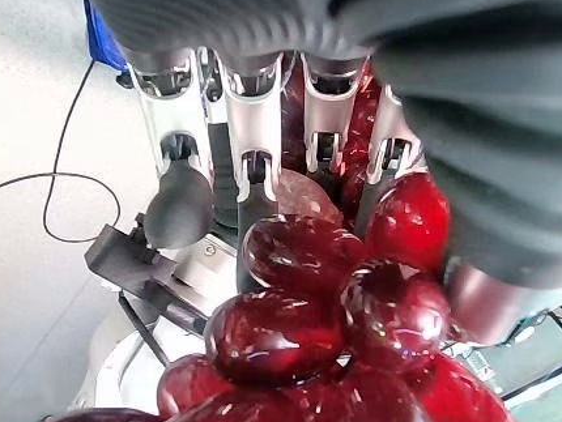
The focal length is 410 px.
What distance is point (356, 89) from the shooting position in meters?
0.146

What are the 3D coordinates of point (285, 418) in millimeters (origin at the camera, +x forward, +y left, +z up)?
(77, -1, -42)

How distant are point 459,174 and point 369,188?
9.0 cm

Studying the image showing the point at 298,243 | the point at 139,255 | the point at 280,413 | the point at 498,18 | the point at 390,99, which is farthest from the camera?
the point at 139,255

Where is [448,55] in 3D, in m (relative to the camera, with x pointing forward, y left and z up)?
(0.058, -0.022, 0.020)

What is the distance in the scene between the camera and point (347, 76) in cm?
13.8

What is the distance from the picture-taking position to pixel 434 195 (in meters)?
0.102

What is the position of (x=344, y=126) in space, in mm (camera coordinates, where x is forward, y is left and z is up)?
(152, -23, 30)

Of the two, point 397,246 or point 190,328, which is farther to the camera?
point 190,328

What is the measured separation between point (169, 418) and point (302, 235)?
51 mm

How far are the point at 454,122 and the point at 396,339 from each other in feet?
0.133

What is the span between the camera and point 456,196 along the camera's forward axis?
69mm

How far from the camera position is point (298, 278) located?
0.095 metres

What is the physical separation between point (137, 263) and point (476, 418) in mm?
172

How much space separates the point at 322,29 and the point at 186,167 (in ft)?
0.249

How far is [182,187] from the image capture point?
13.0 centimetres

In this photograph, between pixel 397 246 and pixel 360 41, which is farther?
pixel 397 246

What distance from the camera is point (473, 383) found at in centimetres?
8.9

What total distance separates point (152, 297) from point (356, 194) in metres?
0.125

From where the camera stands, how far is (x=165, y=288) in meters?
0.217

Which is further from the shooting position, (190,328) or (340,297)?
(190,328)

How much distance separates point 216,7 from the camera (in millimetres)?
74

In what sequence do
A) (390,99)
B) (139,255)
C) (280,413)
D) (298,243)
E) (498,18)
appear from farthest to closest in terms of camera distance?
(139,255) → (390,99) → (298,243) → (280,413) → (498,18)
